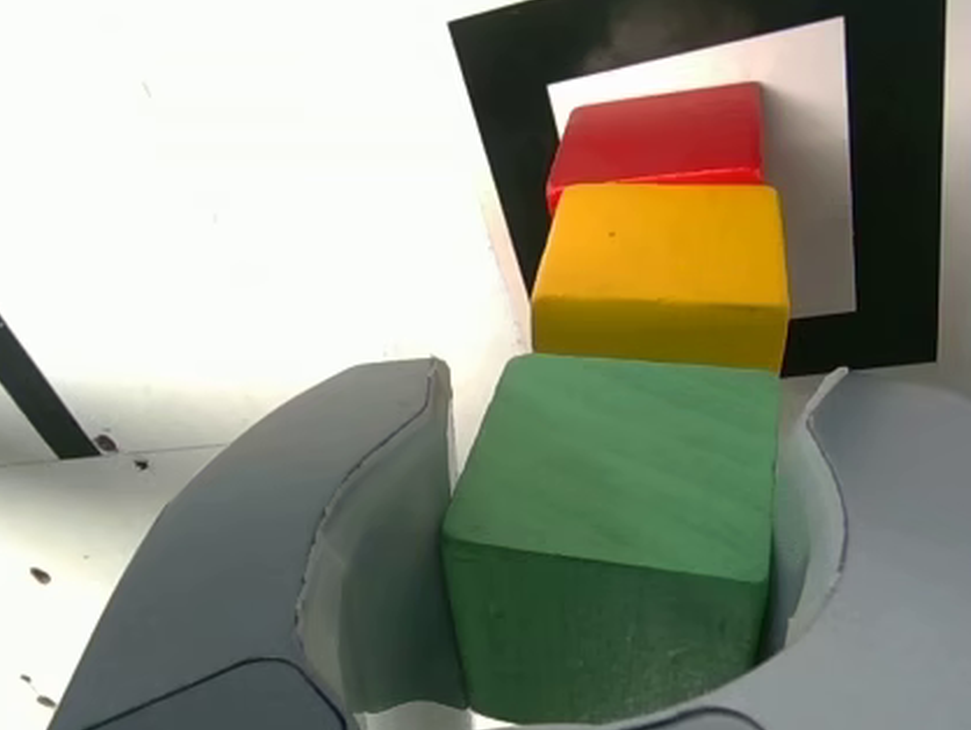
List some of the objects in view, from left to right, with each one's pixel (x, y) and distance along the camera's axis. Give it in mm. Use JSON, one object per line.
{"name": "yellow block", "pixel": [686, 275], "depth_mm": 146}
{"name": "red block", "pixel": [707, 136], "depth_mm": 177}

